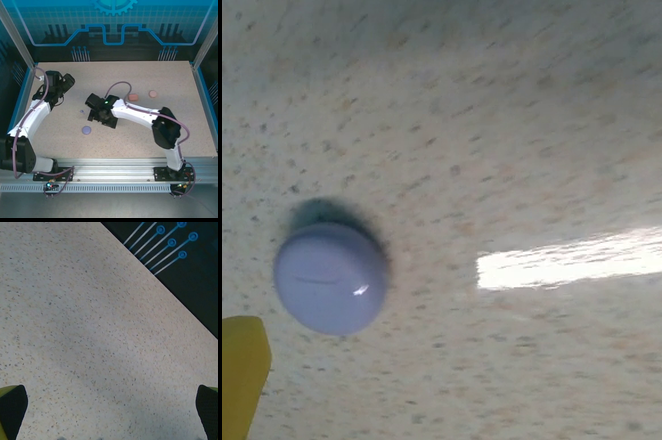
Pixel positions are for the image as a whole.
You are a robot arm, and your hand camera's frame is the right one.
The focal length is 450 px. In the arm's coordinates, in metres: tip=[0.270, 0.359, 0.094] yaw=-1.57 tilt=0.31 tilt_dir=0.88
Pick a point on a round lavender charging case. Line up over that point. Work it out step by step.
Round lavender charging case: pixel (329, 277)
Going straight down, the gripper lands at: (536, 211)
Error right in the image ≈ -0.078 m
Error up in the image ≈ -0.026 m
Image right, in the arm's axes = (cos(yaw), sin(yaw)) = (cos(-1.57), sin(-1.57)) = (0.001, -1.000)
Image up, in the arm's axes = (-sin(yaw), cos(yaw)) = (1.000, 0.001)
Move = error right × image right + error up × image up = -0.078 × (0.001, -1.000) + (-0.026) × (1.000, 0.001) = (-0.026, 0.078) m
Target = tip + move = (0.270, 0.359) + (-0.026, 0.078) = (0.244, 0.437) m
Length of the move = √((-0.026)² + 0.078²) = 0.082 m
Lined up to begin with (within 0.02 m)? 0.082 ≥ 0.02, so no
